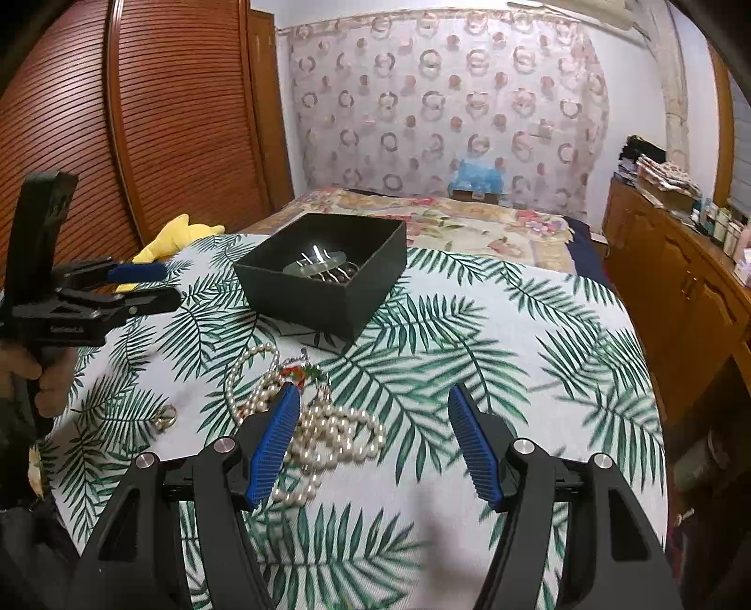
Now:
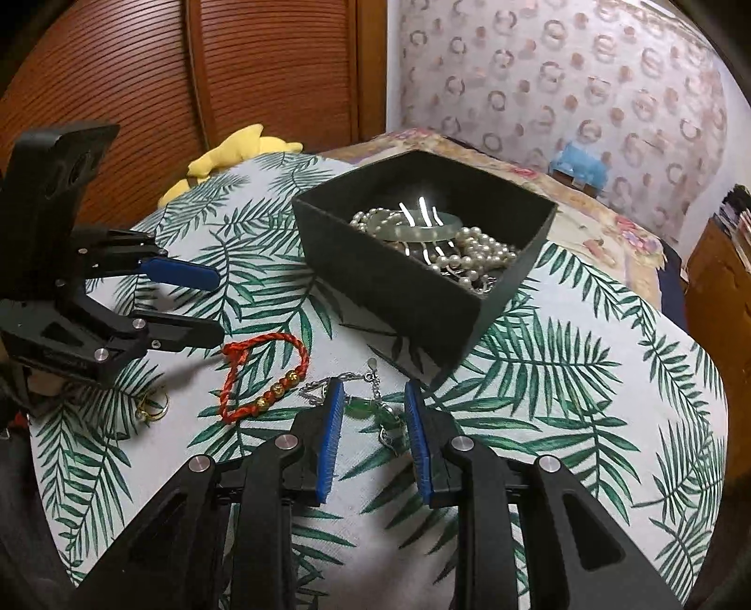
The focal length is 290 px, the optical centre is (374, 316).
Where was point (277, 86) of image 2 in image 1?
[192, 174]
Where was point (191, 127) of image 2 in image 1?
[124, 224]
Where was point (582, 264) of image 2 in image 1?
[448, 255]
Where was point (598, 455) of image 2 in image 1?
[477, 364]
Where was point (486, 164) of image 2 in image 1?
[386, 205]
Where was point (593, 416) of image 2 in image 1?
[465, 343]
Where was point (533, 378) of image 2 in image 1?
[411, 332]
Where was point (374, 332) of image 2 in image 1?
[301, 334]
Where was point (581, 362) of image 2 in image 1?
[448, 314]
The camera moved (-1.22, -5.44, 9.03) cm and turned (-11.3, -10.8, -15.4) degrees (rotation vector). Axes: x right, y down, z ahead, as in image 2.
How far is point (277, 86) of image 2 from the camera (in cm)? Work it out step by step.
Match in image 1: (192, 174)
Lens distortion: too large to triangulate
Estimated depth ≈ 76.0 cm
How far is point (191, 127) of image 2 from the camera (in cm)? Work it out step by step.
Match in image 1: (124, 224)
Lens distortion: too large to triangulate
Estimated depth ≈ 64.6 cm
